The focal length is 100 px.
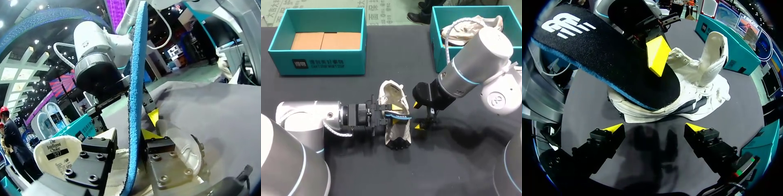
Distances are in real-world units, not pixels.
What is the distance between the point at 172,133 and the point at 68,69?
23.060 feet

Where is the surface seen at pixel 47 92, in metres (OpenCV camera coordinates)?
(-5.353, -0.242, 4.880)

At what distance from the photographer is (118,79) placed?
17.5 centimetres

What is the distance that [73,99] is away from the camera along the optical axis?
18.284 ft

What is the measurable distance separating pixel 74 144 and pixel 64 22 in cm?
516.4

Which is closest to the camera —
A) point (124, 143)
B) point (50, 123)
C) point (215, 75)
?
point (124, 143)

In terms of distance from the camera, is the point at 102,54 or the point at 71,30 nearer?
the point at 102,54

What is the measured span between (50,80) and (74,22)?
381.5 centimetres

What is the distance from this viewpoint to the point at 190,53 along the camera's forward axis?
162.88 inches

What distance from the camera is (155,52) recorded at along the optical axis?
558.3cm

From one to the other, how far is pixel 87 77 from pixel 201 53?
5141 millimetres

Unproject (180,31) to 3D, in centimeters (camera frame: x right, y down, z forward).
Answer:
(265.3, -350.1, 399.6)

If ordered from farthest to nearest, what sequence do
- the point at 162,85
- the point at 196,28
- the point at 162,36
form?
the point at 162,36
the point at 196,28
the point at 162,85

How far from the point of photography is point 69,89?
5.430 meters

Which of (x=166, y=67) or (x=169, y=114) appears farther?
(x=166, y=67)

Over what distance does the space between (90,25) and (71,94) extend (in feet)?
20.844

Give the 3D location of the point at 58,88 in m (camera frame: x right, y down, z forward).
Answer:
(-4.425, -0.545, 5.038)

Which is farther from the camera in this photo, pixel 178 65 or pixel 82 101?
pixel 82 101

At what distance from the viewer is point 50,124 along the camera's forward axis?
4.063m

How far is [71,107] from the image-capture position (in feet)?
17.656

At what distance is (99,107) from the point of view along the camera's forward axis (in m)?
0.193

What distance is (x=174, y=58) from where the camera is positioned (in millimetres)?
5215

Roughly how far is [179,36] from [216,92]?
574.2 centimetres
